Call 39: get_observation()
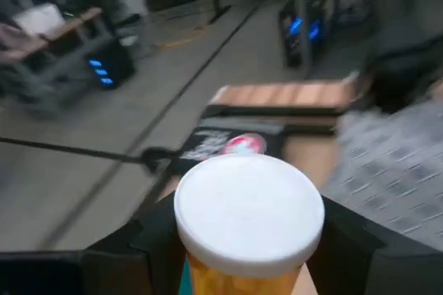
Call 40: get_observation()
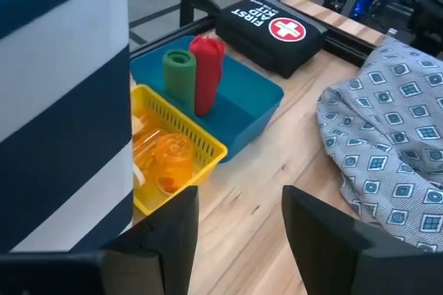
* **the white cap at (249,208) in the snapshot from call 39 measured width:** 4.2 cm
